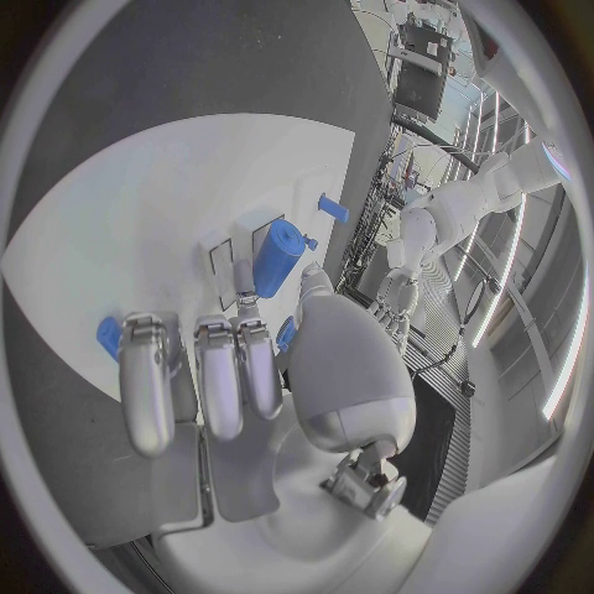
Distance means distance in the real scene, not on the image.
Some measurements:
Quick check: how far is pixel (x=420, y=322) from pixel (x=277, y=328)?
67.2 cm
I want the one farther from the camera, pixel (x=290, y=108) or pixel (x=277, y=328).
pixel (x=277, y=328)
Camera distance of pixel (x=357, y=162)?
29.2 cm
